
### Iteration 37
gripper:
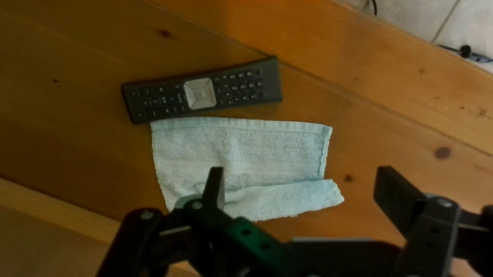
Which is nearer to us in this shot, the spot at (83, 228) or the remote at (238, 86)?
The remote at (238, 86).
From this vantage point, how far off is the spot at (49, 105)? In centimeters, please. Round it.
37 cm.
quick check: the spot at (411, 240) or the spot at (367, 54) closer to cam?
The spot at (411, 240).
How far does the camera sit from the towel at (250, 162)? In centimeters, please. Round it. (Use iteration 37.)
38 cm.

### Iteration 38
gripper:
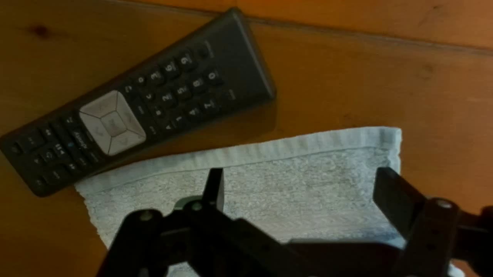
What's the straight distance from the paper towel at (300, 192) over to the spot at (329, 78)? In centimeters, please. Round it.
8 cm.
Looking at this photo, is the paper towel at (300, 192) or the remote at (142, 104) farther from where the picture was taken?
The paper towel.

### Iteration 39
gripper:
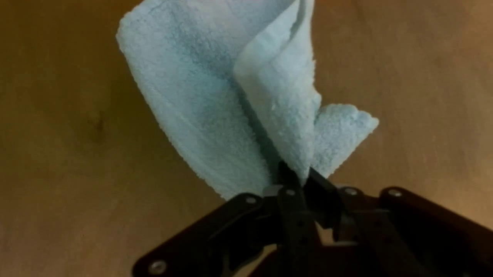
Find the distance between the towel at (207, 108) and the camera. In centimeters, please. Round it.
17 cm.

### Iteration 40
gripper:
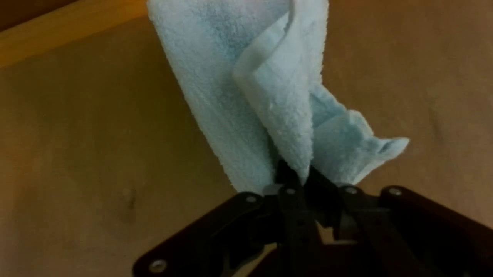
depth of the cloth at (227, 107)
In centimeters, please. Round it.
16 cm.
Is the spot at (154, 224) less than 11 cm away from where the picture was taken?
No.
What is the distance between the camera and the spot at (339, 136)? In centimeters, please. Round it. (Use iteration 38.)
18 cm.
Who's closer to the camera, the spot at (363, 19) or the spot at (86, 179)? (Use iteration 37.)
The spot at (363, 19).
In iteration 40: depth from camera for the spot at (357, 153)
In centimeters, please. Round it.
16 cm.
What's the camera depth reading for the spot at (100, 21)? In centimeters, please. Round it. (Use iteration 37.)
33 cm.
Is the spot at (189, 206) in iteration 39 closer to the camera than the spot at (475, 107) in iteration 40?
No.
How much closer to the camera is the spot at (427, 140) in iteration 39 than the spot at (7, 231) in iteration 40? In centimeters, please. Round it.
8 cm.
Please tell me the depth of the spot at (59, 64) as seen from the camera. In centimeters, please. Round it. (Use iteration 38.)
19 cm.
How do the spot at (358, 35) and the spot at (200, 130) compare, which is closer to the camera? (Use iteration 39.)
The spot at (200, 130).
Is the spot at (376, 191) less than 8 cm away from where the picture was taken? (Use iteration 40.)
No.
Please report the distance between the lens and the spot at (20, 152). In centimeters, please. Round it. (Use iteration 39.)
26 cm.
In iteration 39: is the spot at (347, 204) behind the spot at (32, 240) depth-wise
No.
